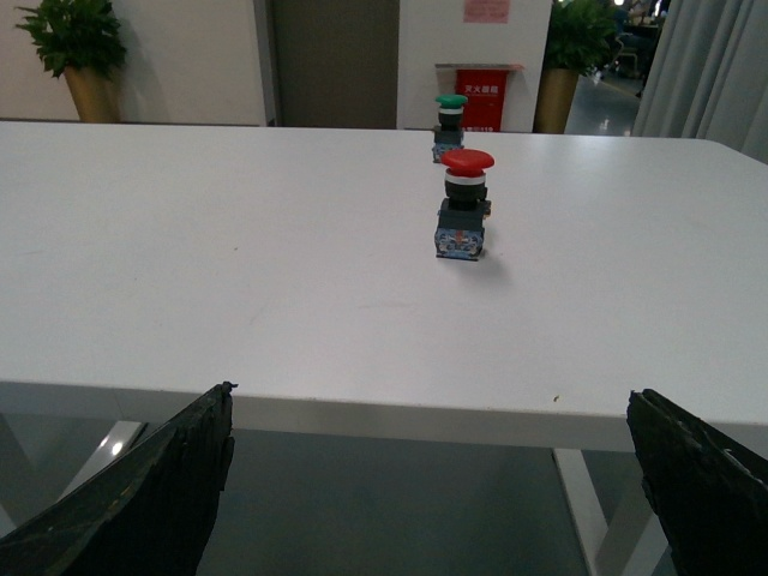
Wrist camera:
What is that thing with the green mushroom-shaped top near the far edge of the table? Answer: It looks like an industrial push-button switch with a green cap.
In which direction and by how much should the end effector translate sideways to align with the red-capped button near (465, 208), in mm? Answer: Should be 51 mm to the right.
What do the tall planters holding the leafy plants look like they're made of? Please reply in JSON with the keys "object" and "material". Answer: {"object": "tall planters", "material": "seemingly metal or a glossy gold-coloured finish; hard to be certain"}
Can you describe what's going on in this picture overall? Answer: A wide white table fills most of the view, with two push-button switches standing on it, one behind the other. Dark gripper fingers reach in from the lower left and lower right. Behind the table are potted plants, a doorway and a red box by the wall.
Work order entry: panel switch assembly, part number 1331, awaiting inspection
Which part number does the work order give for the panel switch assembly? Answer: The work order gives part number 1331.
